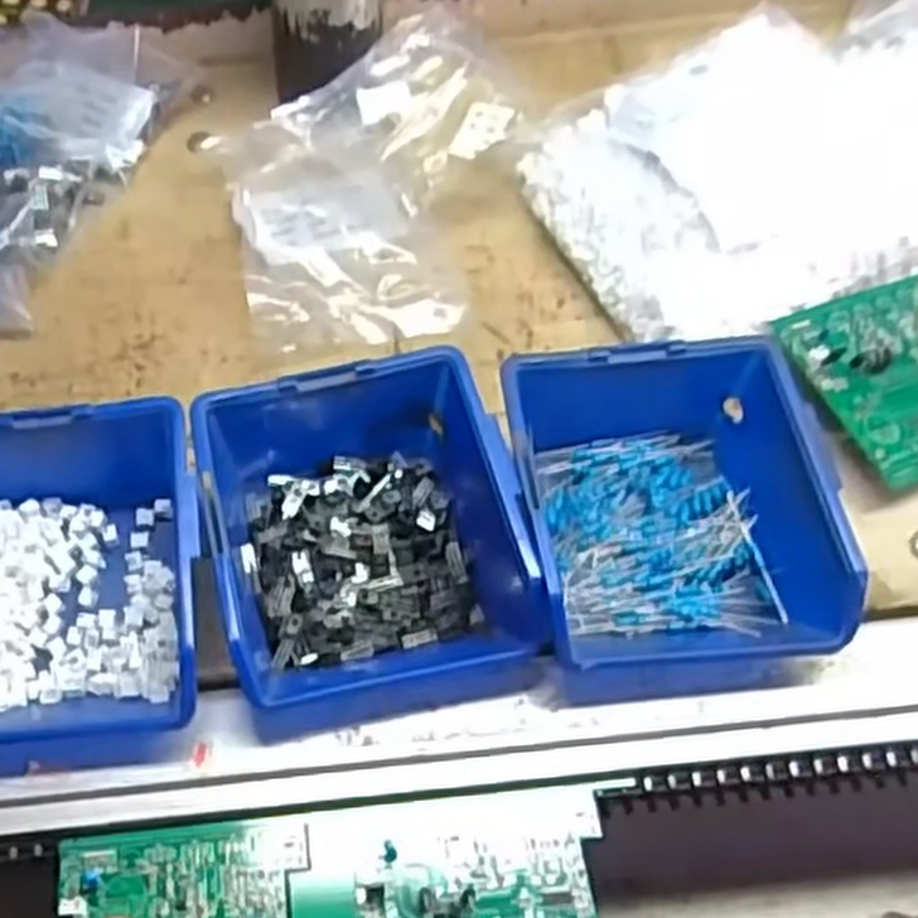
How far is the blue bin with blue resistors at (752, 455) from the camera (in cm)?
41.1
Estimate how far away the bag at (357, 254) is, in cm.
53.2
